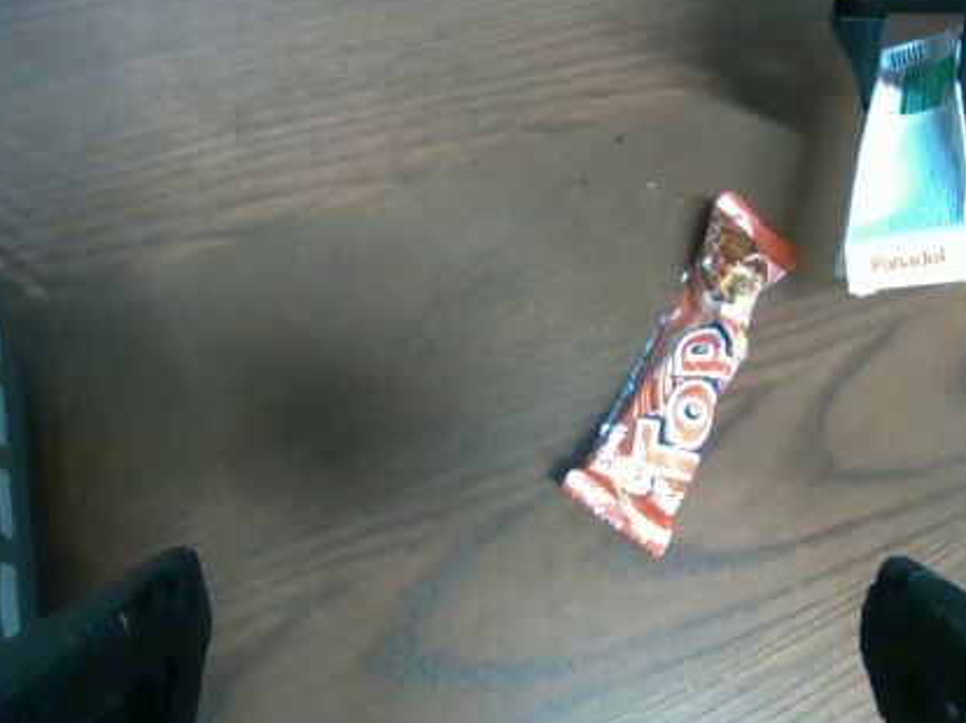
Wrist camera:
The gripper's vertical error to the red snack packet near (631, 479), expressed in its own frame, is 0.138 m down.
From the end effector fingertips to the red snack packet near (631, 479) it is 0.251 m.
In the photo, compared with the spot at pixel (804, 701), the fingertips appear higher.
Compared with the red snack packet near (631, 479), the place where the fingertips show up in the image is lower.
